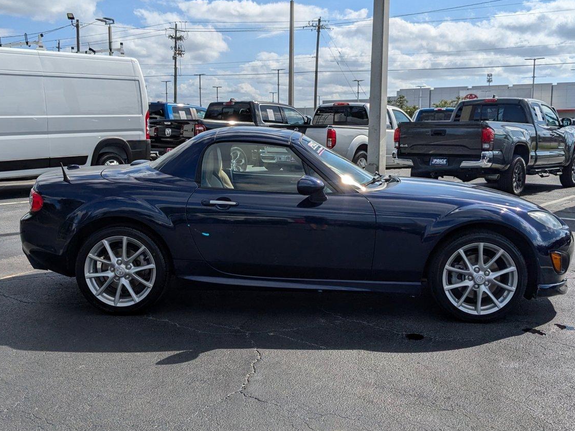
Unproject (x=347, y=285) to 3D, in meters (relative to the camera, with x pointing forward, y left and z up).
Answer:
(4.93, -0.45, -0.52)

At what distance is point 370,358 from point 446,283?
1047 mm

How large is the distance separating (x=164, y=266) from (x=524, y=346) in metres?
2.60

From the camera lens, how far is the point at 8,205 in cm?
1086

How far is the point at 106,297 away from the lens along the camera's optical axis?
5008mm

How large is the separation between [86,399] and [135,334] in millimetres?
1100

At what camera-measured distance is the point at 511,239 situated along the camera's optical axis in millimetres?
5032

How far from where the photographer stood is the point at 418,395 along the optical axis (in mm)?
3656

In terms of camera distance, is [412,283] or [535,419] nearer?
[535,419]

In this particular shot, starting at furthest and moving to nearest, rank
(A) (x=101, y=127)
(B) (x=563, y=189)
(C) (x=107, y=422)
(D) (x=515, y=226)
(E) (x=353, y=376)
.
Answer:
(B) (x=563, y=189) > (A) (x=101, y=127) > (D) (x=515, y=226) > (E) (x=353, y=376) > (C) (x=107, y=422)

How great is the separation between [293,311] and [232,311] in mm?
484

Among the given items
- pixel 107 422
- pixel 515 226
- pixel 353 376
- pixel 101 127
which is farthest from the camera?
pixel 101 127

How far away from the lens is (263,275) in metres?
4.97

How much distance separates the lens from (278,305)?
212 inches

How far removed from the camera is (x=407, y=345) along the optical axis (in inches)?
175

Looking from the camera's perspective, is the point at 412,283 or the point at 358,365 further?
the point at 412,283

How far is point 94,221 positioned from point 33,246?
57 cm

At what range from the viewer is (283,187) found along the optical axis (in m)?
5.04

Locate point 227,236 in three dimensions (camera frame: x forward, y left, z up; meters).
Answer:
(4.94, 0.45, -0.15)

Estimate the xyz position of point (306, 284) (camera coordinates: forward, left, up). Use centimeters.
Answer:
(495, -14, -51)

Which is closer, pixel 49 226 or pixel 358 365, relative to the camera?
pixel 358 365

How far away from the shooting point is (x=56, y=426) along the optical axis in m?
3.23

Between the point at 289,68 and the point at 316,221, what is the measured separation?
3192 centimetres
